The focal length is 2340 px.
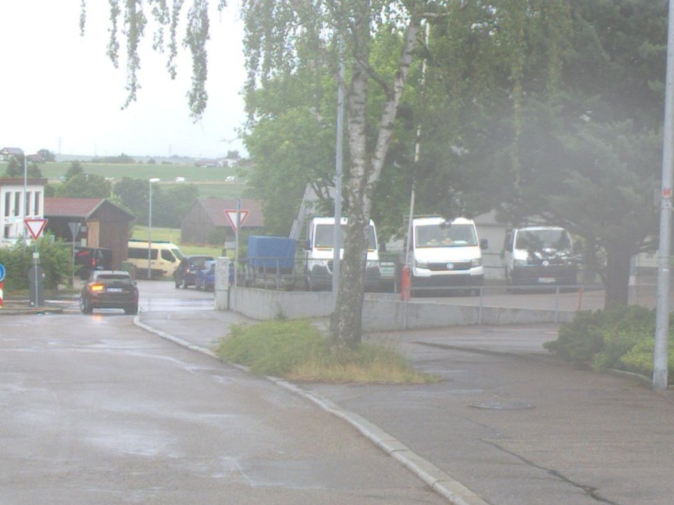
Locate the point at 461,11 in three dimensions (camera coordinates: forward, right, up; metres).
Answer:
(32.28, 1.71, 3.28)

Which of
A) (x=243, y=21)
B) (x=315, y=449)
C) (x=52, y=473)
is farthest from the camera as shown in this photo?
(x=243, y=21)

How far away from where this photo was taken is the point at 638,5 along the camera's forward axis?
3357 cm

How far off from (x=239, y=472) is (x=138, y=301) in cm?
6082

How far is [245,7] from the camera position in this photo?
32.9m

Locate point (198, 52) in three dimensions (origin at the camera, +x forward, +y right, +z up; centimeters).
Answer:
(3419, -202, 290)

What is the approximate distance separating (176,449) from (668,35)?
46.9ft

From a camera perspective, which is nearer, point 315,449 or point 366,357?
point 315,449

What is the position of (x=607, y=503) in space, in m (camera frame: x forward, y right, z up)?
(15.51, 1.79, -1.65)

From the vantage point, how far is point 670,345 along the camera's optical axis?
2923 centimetres

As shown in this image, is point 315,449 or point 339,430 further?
point 339,430

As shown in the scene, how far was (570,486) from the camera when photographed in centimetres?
1686

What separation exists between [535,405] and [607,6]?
29.2ft

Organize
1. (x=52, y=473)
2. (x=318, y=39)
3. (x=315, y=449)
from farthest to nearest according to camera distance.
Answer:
(x=318, y=39) > (x=315, y=449) > (x=52, y=473)

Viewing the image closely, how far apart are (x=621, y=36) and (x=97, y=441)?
14693mm

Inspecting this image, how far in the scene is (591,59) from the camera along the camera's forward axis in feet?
109

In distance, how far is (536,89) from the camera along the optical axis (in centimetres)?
3460

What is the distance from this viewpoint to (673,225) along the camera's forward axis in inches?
1274

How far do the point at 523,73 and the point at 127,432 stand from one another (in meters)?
13.2

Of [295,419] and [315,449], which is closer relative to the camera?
[315,449]

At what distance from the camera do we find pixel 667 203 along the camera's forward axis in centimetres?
3223

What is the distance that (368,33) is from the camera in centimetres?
3110

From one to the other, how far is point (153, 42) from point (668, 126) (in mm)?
7520
